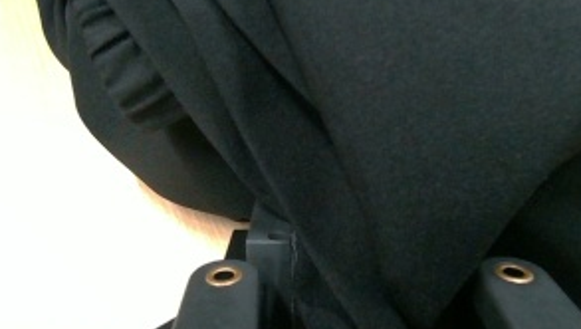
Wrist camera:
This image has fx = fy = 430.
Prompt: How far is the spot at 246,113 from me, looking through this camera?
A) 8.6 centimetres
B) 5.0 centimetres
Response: A

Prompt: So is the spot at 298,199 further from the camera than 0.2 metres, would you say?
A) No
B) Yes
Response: A

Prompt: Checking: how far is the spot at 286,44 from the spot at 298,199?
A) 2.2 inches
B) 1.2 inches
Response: B

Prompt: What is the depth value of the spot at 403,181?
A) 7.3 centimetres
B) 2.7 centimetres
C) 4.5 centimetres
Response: A

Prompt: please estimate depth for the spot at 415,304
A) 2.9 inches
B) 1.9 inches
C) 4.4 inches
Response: A

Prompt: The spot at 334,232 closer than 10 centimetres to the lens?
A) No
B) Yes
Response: B

